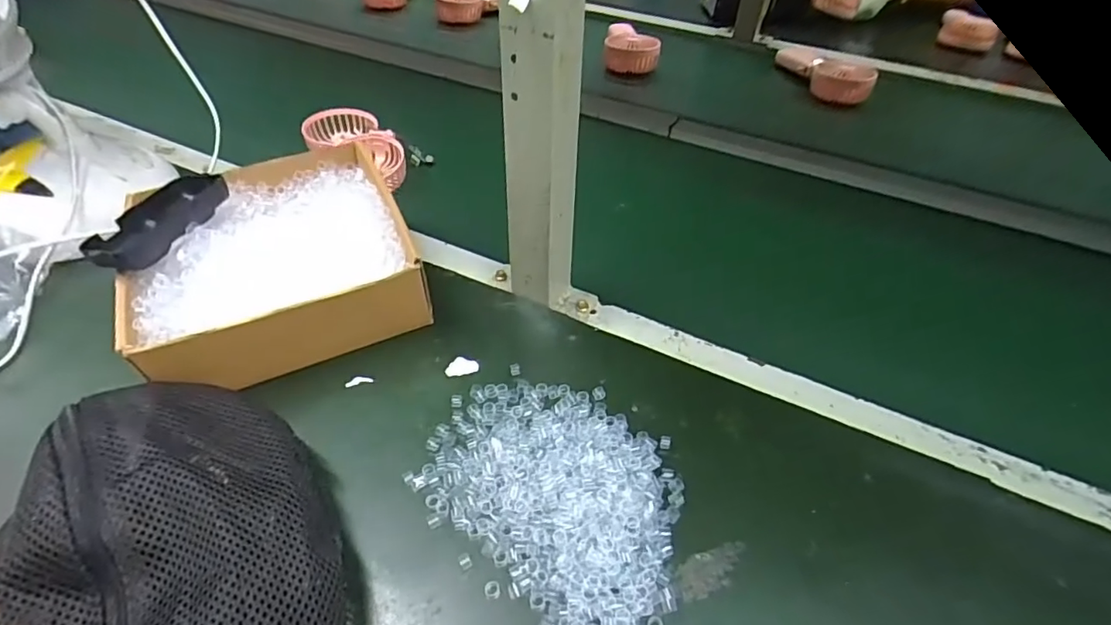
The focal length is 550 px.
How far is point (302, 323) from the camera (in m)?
0.439
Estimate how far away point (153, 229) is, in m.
0.432
